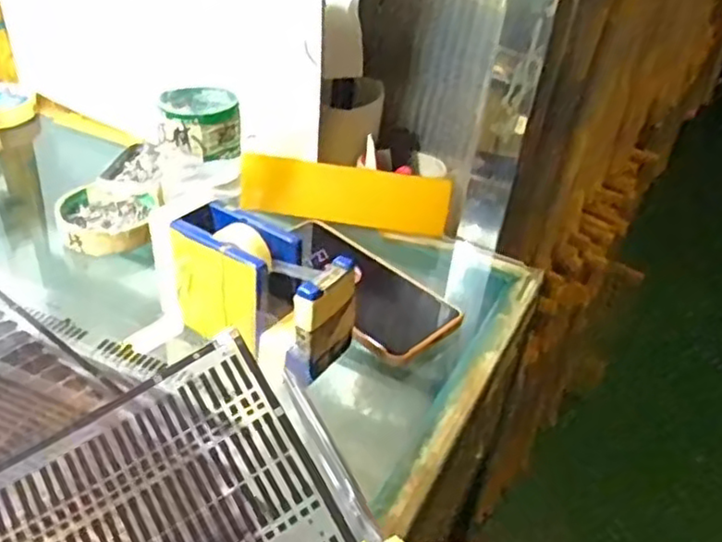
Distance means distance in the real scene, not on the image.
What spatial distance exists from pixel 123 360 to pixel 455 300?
29.7 cm

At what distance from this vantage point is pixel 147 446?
0.36 meters

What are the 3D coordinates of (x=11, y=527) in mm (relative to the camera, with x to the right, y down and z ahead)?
(-183, 135, 340)

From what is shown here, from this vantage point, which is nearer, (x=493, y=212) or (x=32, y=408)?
(x=32, y=408)

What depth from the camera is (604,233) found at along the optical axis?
123.6 centimetres

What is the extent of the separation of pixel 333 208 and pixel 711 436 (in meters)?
1.19

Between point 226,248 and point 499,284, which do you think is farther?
point 499,284

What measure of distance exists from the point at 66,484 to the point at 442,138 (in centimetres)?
45.9

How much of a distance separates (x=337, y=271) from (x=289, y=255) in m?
0.04

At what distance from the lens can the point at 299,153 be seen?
584 millimetres

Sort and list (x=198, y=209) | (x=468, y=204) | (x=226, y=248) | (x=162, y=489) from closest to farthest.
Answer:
(x=162, y=489), (x=226, y=248), (x=198, y=209), (x=468, y=204)

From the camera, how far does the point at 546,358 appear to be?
3.580 feet

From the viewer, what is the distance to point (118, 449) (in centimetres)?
36.0

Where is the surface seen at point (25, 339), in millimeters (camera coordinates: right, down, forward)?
(-223, 46, 427)

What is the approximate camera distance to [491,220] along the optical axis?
55.8 centimetres

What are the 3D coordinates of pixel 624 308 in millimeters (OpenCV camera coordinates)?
(531, 75, 1371)

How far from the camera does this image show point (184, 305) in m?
0.44

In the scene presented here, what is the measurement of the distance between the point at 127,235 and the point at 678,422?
138.8 centimetres

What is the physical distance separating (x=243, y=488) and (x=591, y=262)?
94.4cm

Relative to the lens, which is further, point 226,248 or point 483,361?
point 483,361

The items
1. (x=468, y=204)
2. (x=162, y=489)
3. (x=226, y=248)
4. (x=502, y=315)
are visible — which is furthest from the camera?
(x=468, y=204)

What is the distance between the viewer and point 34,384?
0.40 metres

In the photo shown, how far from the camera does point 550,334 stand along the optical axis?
1.07 m
